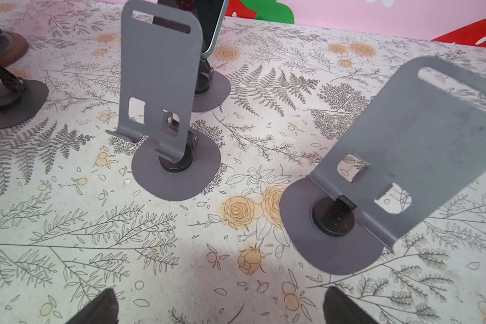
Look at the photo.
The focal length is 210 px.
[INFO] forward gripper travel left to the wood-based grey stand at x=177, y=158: 81 millimetres
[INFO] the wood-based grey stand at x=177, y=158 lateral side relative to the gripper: left
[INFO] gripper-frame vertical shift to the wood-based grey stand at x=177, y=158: 32 millimetres up
